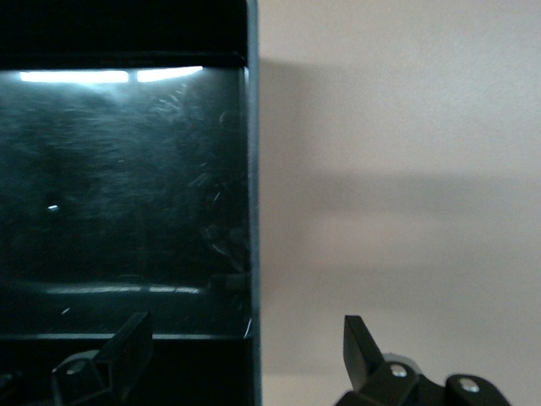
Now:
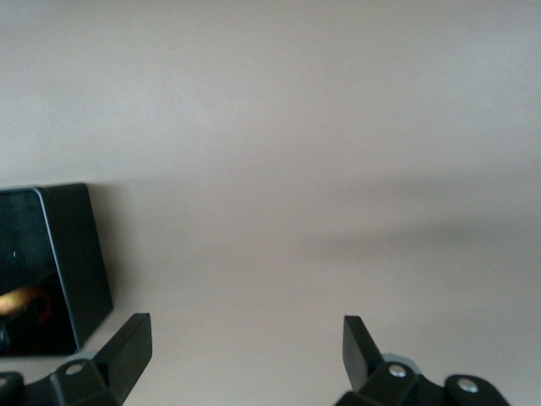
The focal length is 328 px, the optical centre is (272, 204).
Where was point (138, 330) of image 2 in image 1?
on the gripper
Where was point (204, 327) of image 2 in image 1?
out of view
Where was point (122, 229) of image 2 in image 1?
out of view
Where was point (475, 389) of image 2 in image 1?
on the gripper
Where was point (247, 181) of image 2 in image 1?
out of view
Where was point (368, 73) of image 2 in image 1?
out of view
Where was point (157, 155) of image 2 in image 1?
out of view
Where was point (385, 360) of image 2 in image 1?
on the gripper
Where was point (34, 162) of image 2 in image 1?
out of view
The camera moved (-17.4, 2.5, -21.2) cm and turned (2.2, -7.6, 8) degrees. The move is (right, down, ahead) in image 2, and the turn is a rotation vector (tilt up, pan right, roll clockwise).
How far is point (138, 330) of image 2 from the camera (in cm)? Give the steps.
Same point in image 1: it moves with the camera, so can't triangulate
Estimated depth ≈ 13.5 cm
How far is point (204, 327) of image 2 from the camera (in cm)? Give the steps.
Same point in image 1: out of view, so can't triangulate
Estimated depth ≈ 53.3 cm
